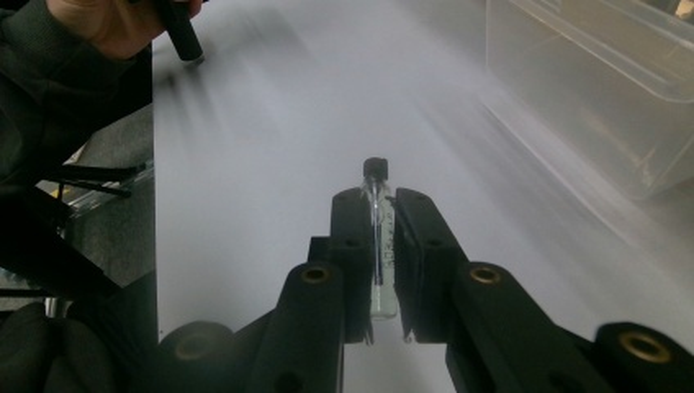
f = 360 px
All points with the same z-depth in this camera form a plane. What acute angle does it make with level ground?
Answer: 36 deg
